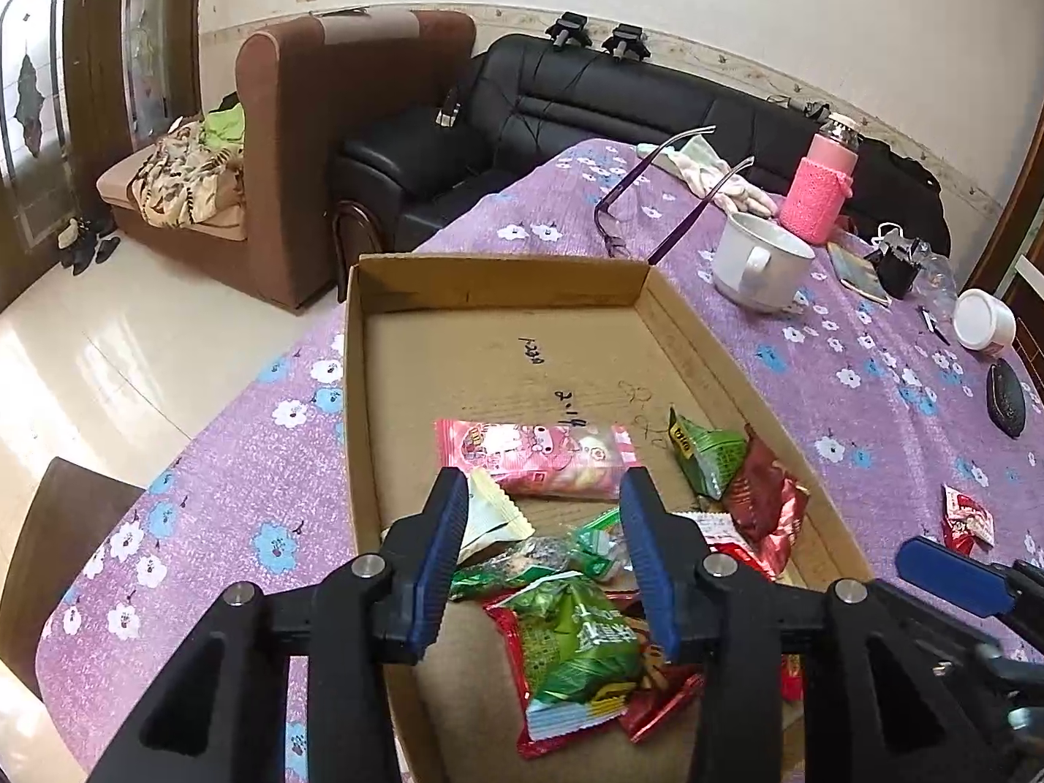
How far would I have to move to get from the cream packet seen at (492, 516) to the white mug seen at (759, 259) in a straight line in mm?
Approximately 264 millimetres

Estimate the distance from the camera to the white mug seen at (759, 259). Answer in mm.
Approximately 303 millimetres

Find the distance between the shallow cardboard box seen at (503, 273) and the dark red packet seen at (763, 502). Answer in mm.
Approximately 200 millimetres

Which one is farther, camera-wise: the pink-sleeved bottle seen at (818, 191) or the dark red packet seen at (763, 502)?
The pink-sleeved bottle

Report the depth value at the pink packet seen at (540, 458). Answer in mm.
Approximately 192 millimetres

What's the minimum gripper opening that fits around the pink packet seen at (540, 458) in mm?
Approximately 32 millimetres

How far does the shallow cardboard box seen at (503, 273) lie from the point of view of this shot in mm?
Approximately 280 millimetres

